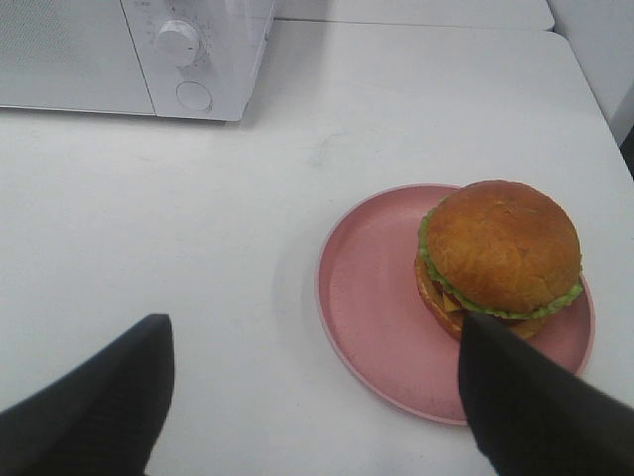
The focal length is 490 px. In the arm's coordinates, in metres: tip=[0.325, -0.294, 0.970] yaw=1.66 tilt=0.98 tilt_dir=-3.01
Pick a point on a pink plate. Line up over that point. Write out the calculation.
Pink plate: at (367, 288)
Spot straight below the gripper: below the picture
Gap right in the picture ≈ 0.032 m
Gap up in the picture ≈ 0.142 m
Picture right, in the arm's axes = (cos(yaw), sin(yaw)) = (cos(1.66), sin(1.66)) = (-0.089, 0.996)
Picture up, in the arm's axes = (-sin(yaw), cos(yaw)) = (-0.996, -0.089)
Move = gap right × picture right + gap up × picture up = 0.032 × (-0.089, 0.996) + 0.142 × (-0.996, -0.089) = (-0.144, 0.019) m
New position = tip + move = (0.325, -0.294) + (-0.144, 0.019) = (0.181, -0.275) m
Length of the move = √((-0.144)² + 0.019²) = 0.145 m
Lined up to begin with (within 0.02 m)? 0.145 ≥ 0.02, so no
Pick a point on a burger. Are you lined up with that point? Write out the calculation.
Burger: at (500, 247)
Spot straight below the gripper: below the picture
Gap right in the picture ≈ 0.111 m
Gap up in the picture ≈ 0.121 m
Picture right, in the arm's axes = (cos(yaw), sin(yaw)) = (cos(1.66), sin(1.66)) = (-0.089, 0.996)
Picture up, in the arm's axes = (-sin(yaw), cos(yaw)) = (-0.996, -0.089)
Move = gap right × picture right + gap up × picture up = 0.111 × (-0.089, 0.996) + 0.121 × (-0.996, -0.089) = (-0.130, 0.100) m
New position = tip + move = (0.325, -0.294) + (-0.130, 0.100) = (0.195, -0.194) m
Length of the move = √((-0.130)² + 0.100²) = 0.164 m
Lined up (within 0.02 m)? 0.164 ≥ 0.02, so no
